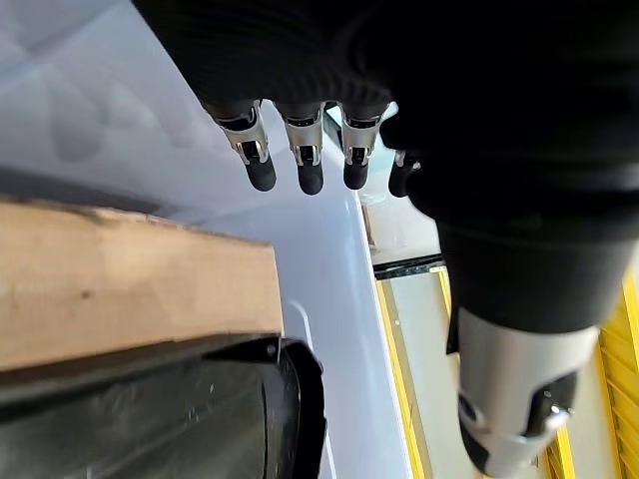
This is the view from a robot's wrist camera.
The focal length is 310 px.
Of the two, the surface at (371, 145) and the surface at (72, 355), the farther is the surface at (371, 145).
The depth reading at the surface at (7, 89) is 0.13 m.
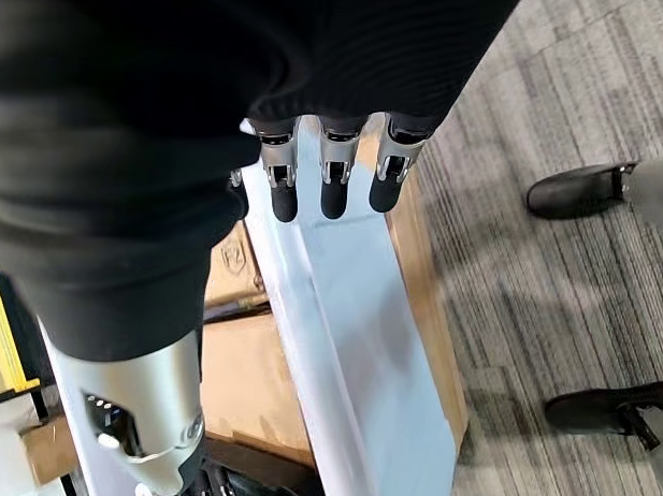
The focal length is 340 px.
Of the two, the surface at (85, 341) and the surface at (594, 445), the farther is the surface at (594, 445).
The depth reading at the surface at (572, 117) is 0.55 m.
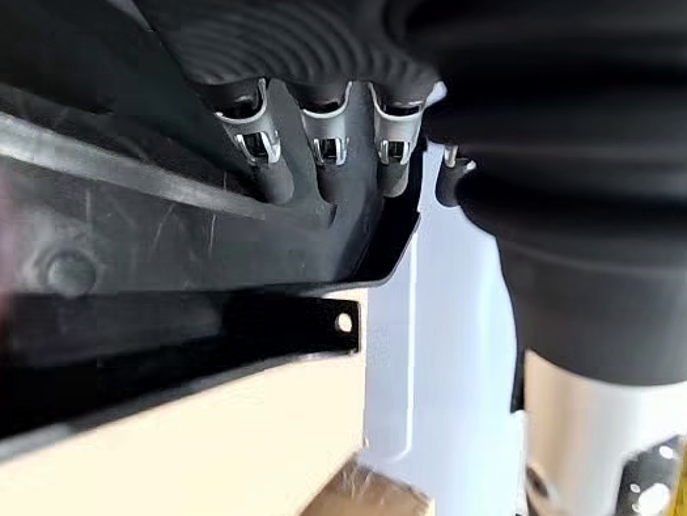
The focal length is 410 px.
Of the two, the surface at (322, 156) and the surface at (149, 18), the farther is the surface at (322, 156).
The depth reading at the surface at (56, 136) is 0.11 m.
